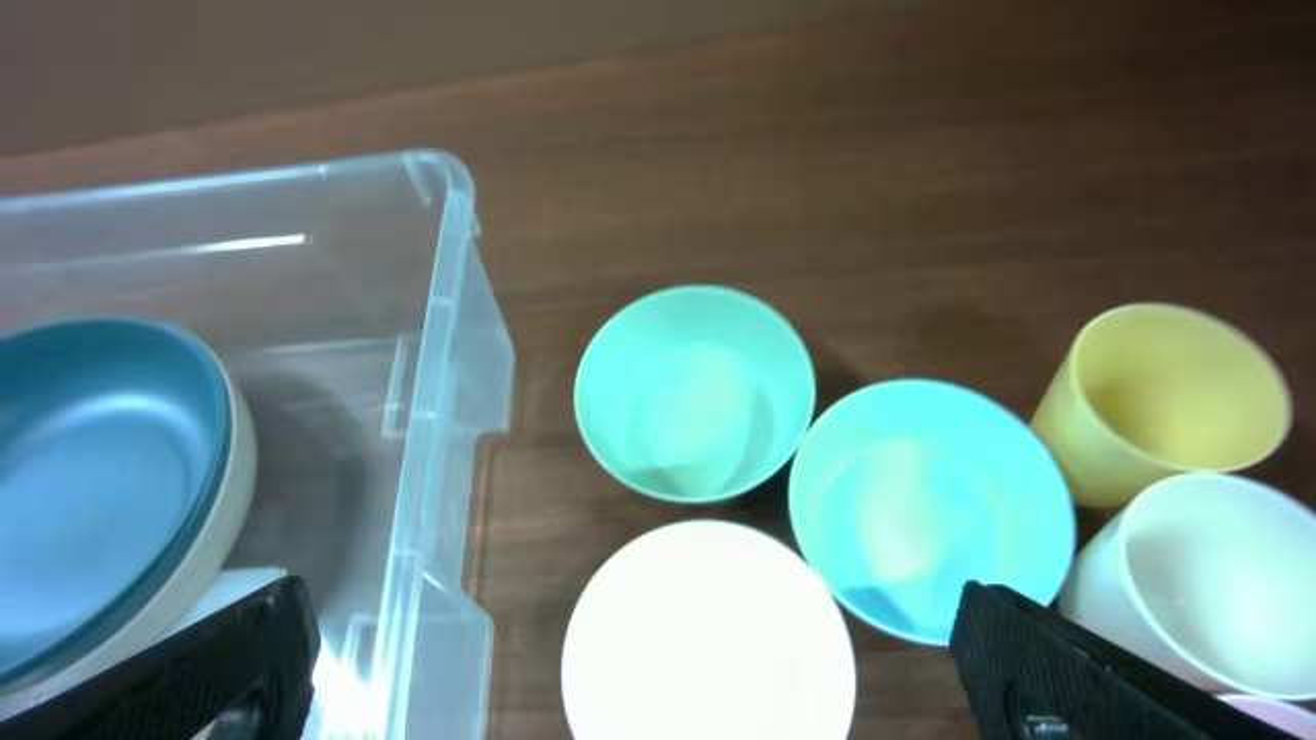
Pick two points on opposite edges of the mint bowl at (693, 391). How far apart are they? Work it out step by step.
Real size ≈ 11.9 cm
Opposite edges: (643, 492), (744, 292)
Apparent size = √((744 - 643)² + (492 - 292)²) = 224 px
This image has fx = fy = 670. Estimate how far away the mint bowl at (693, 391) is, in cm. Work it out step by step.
Depth = focal length · real size / apparent size = 670 · 11.9 / 224 = 35.6 cm
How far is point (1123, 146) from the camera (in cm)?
43.7
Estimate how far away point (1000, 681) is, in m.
0.085
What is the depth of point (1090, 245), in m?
0.403
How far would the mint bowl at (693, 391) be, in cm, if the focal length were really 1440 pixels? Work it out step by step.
Depth = focal length · real size / apparent size = 1440 · 11.9 / 224 = 76.5 cm
